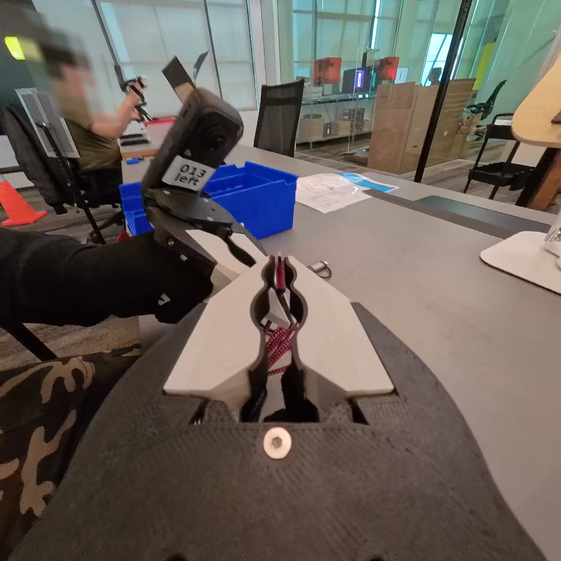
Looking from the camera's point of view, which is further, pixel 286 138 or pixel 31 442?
pixel 286 138

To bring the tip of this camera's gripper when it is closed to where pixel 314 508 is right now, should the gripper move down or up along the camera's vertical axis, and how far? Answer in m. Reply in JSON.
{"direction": "down", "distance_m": 0.055}

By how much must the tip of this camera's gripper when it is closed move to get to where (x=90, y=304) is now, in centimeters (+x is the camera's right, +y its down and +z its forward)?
(-19.7, 3.9, 9.1)

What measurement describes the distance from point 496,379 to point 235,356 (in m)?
0.263

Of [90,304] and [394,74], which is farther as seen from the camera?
[394,74]

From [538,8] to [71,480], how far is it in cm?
545.9

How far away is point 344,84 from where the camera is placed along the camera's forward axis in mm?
4727

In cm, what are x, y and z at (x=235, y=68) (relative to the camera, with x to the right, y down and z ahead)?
(-83.0, -388.0, 430.2)

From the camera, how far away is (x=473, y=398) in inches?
8.02

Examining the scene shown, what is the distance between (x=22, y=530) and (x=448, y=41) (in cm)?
654.5

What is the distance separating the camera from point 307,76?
4584mm

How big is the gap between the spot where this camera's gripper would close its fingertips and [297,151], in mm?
5574

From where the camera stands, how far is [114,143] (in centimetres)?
174.1

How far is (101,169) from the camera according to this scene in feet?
5.668

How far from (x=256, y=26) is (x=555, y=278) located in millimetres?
5868

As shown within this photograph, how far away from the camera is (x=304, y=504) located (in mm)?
41

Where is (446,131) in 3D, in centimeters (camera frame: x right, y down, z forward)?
(223.8, -200.7, 316.6)

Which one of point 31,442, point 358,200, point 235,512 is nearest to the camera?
point 235,512

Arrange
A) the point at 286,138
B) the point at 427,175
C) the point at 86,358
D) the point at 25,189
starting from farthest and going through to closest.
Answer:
the point at 25,189 → the point at 427,175 → the point at 286,138 → the point at 86,358

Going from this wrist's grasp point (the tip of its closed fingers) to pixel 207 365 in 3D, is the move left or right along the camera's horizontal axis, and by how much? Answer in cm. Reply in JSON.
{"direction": "left", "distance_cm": 2.2}

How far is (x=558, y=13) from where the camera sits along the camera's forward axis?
270.7cm

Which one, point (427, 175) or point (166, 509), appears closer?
point (166, 509)

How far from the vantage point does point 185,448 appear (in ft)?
0.159

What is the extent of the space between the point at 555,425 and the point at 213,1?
5.922 metres

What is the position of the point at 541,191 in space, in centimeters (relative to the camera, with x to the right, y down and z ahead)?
(215.3, -73.5, 194.3)

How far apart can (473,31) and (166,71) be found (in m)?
5.359

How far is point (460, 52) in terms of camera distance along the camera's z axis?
153.13 inches
